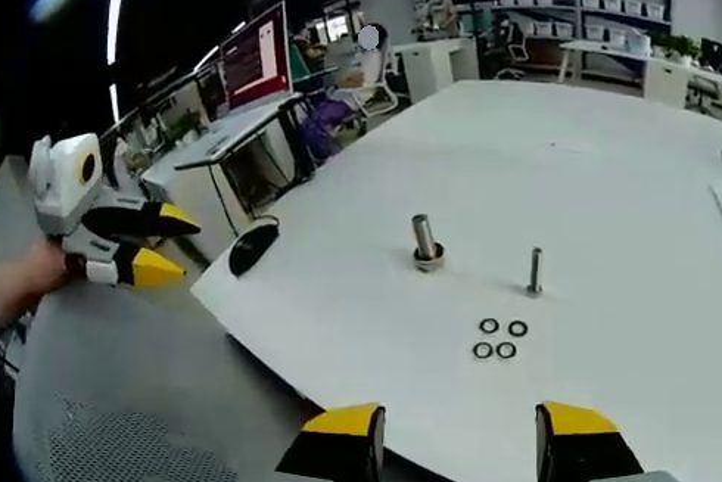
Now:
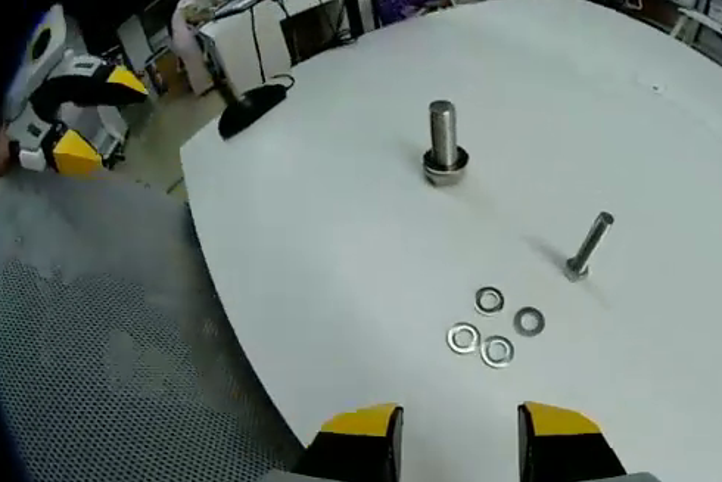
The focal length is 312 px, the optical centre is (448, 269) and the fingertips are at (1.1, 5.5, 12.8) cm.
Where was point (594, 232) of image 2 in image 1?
[534, 263]
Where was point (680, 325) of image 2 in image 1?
[618, 294]
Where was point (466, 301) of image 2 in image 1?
[475, 331]
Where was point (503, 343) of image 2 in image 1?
[507, 345]
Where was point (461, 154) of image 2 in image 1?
[438, 246]
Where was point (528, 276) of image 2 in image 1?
[505, 304]
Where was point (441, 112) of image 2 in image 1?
[420, 223]
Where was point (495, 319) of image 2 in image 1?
[497, 334]
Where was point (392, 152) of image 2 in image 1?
[384, 257]
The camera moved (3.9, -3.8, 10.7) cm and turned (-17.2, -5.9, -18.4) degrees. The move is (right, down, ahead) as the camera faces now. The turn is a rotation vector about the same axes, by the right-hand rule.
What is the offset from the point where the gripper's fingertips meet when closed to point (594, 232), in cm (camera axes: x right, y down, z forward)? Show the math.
Match in image 1: (534, 263)
Lens distortion: too large to triangulate
Depth ≈ 16.0 cm
Right of the camera ≈ 8.2 cm
Down from the camera ≈ -2.1 cm
From the fingertips = (right, down, depth) - fingertips = (8.2, -2.1, 16.0) - (1.1, 5.5, 12.8) = (7.1, -7.6, 3.2) cm
Would closing now pinch that exact spot? no
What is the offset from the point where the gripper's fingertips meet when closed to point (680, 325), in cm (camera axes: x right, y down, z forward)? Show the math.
Match in image 1: (618, 294)
Lens distortion: noticeable, but triangulation still works here
Corrected for the turn = (618, 294) rotated by (17.2, 5.9, 18.4) degrees = (658, 261)
Disparity in y = 261 - 325 = -64 px
Pixels from centre = 261 - 269 = -8 px
Depth = (focal length · move down - pixels from centre · move ahead) / disparity = (312 · (-3.8) - (-8) · 10.7) / (-64) = (-1185.6 - (-85.6)) / (-64) = -1100 / (-64) = 17.2 cm
Right of the camera ≈ 16.2 cm
Down from the camera ≈ 3.9 cm
From the fingertips = (right, down, depth) - fingertips = (16.2, 3.9, 17.2) - (1.1, 5.5, 12.8) = (15.1, -1.6, 4.4) cm
Would closing now pinch that exact spot? no
